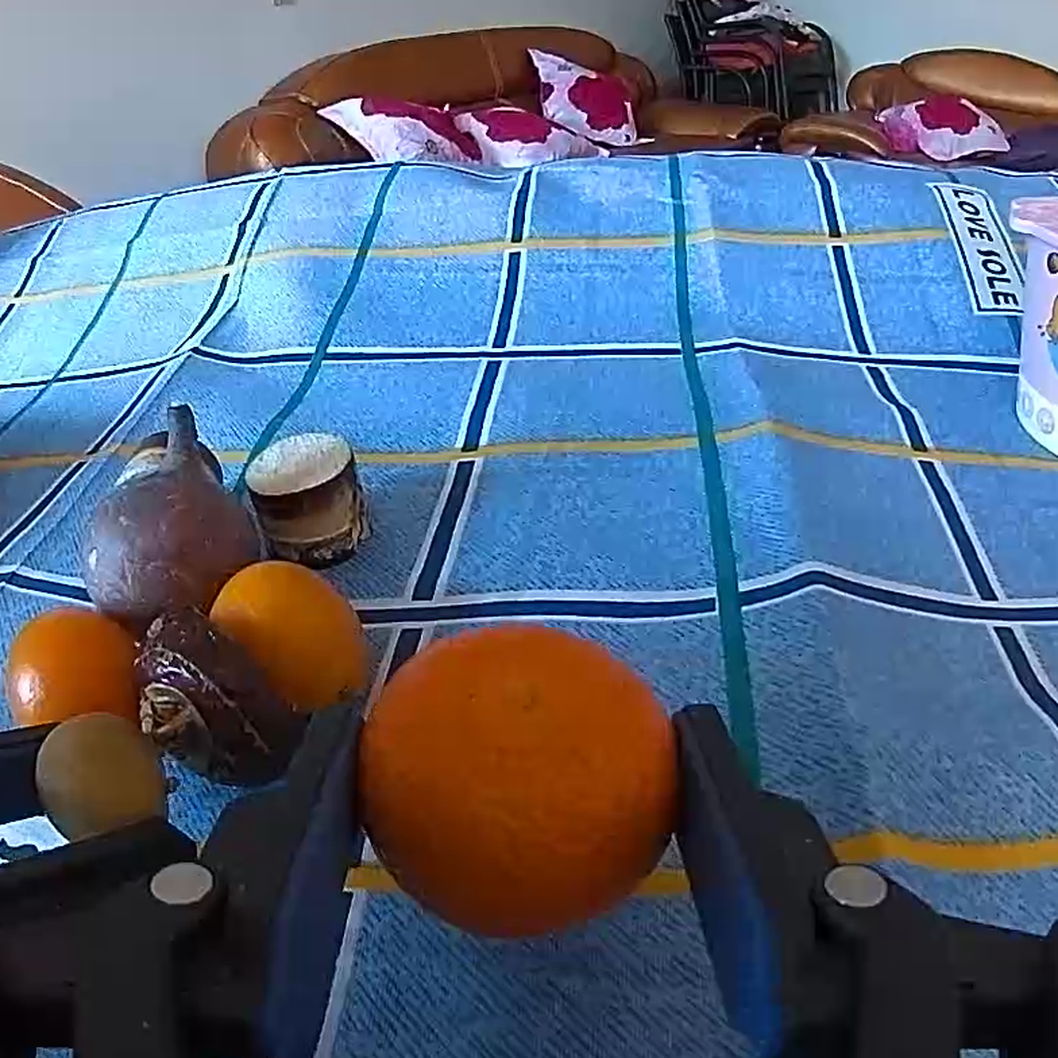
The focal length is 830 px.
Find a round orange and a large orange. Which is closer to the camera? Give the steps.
Round orange: at (301, 630), depth ≈ 17.4 cm
Large orange: at (518, 771), depth ≈ 9.9 cm
Compare the depths: 9.9 < 17.4
Answer: large orange
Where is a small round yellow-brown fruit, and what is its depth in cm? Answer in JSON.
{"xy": [99, 776], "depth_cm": 12.9}
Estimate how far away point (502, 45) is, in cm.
281.7
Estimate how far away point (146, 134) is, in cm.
220.6
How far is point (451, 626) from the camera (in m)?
0.204
